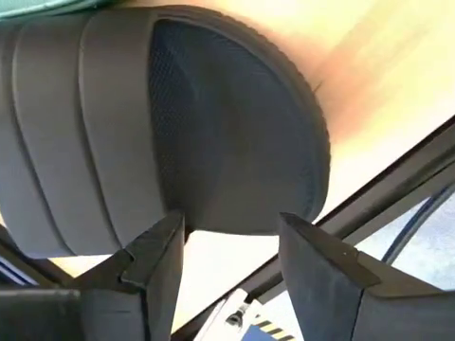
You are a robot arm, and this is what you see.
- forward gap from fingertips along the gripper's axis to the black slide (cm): 1.9
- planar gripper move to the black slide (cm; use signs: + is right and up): (-4.2, +3.7)
